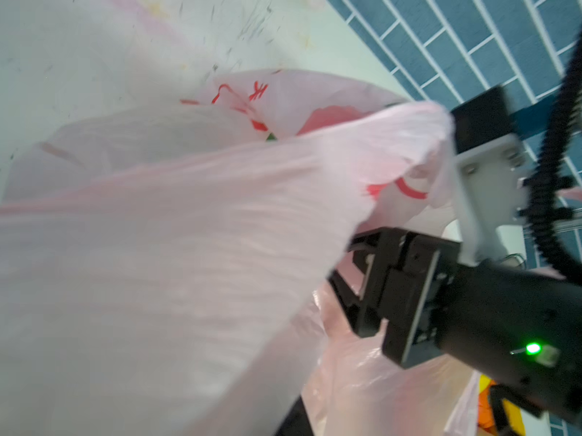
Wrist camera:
- Estimate the camera's range to the surface at (399,363). Reply in plain English.
- 11.2cm.
- What distance separates the surface at (363,59) from the camera? Reply in plain English.
- I'd estimate 43.3cm.
- Determine whether the surface at (196,27) or the surface at (13,62) is closer to the camera. Reply in plain English.
- The surface at (13,62) is nearer the lens.
- Which is the more distant of the surface at (406,363) and the surface at (19,55)? Reply in plain English.
- The surface at (19,55), it's more distant.
- Give the depth of the surface at (29,14) relative to the camera. Reply in plain English.
- 17.3cm.
